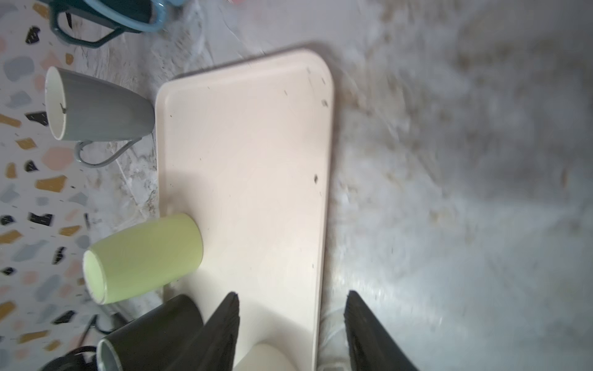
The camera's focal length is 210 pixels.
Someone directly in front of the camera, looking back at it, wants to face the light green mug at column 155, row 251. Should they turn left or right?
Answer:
right
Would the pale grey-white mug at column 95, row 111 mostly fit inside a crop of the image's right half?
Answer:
no
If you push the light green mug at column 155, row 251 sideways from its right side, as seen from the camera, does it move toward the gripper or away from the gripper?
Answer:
away from the gripper
